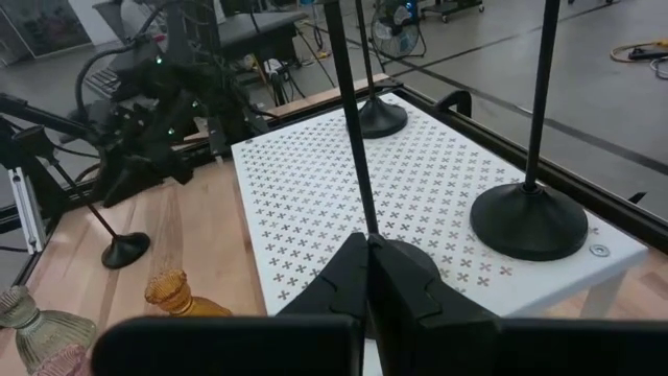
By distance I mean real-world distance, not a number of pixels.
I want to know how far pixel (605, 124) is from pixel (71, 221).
254.2cm

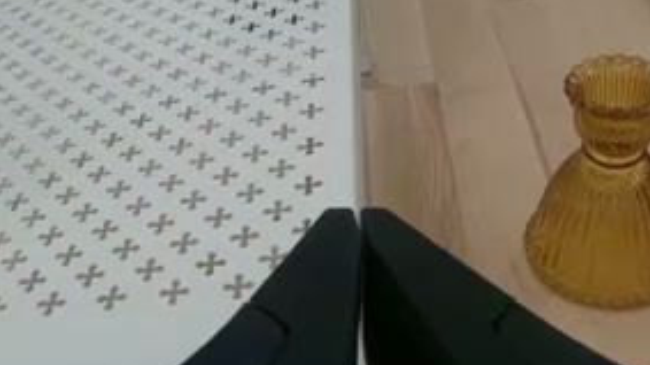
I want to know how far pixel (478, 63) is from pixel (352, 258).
42.0cm

